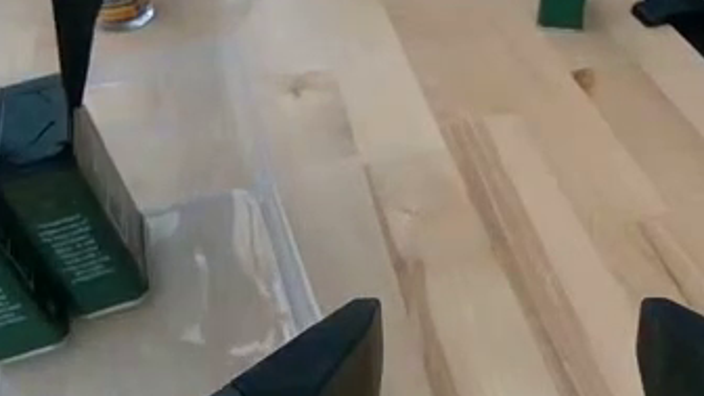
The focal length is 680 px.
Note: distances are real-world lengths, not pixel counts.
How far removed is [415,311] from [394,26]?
0.24 m

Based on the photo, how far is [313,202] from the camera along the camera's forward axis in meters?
0.35

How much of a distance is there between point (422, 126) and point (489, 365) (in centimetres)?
16.2

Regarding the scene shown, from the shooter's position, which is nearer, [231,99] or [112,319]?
[112,319]

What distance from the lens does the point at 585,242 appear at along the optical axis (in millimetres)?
310

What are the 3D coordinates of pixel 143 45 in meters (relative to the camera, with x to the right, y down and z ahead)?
(-0.136, -0.102, 0.480)

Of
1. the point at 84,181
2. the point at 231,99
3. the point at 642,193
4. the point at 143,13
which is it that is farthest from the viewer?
the point at 143,13

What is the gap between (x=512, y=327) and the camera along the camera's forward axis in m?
0.28

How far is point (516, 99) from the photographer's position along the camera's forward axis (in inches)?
15.67

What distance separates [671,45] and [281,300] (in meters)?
0.31

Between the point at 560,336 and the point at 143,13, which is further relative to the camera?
the point at 143,13

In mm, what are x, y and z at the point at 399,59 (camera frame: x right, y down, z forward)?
(32, -89, 442)

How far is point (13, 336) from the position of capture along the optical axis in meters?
0.28

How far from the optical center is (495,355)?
0.27m

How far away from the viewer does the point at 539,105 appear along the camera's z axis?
393mm

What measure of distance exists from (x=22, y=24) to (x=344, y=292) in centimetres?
34.9

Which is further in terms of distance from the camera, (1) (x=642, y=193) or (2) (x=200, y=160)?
(2) (x=200, y=160)

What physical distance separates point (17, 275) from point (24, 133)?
5.3cm

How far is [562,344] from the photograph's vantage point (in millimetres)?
271

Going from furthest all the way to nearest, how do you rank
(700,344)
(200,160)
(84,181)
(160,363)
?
(200,160)
(160,363)
(84,181)
(700,344)

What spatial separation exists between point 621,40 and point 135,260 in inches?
13.05

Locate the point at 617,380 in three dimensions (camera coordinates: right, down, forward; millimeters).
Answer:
(105, 72, 255)

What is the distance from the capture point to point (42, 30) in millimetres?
504
